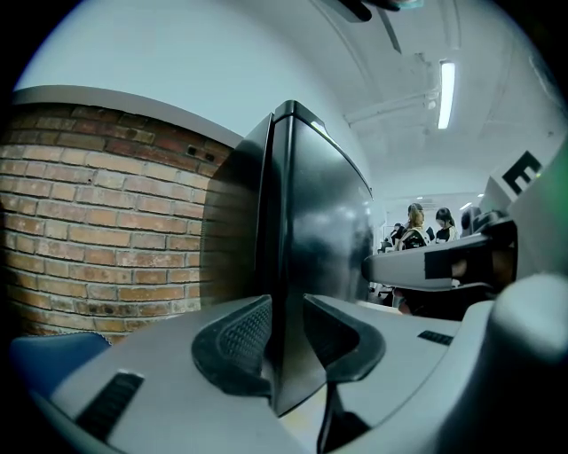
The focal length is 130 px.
Input: which is deeper the point at 171,253 or the fridge door at pixel 289,266
Output: The point at 171,253
Input: How far back from the lens is the point at 175,191?
Output: Roughly 39.0 cm
Input: What's the depth of the point at 386,136 in this frame?
Output: Roughly 189.6 cm
Input: Depth of the point at 334,174 from the viewer?
Output: Roughly 16.9 cm
Input: What's the distance from my viewpoint to the point at 250,142?
Output: Roughly 17.3 cm
Input: Work out how far the point at 376,200 is from the camera's viewpoint.
Output: Roughly 273.5 cm
Input: the depth at the point at 351,169?
Output: Roughly 21.5 cm
Input: Determine the distance from the point at 171,253 to the fridge door at pixel 289,266.
Output: Roughly 47.8 cm
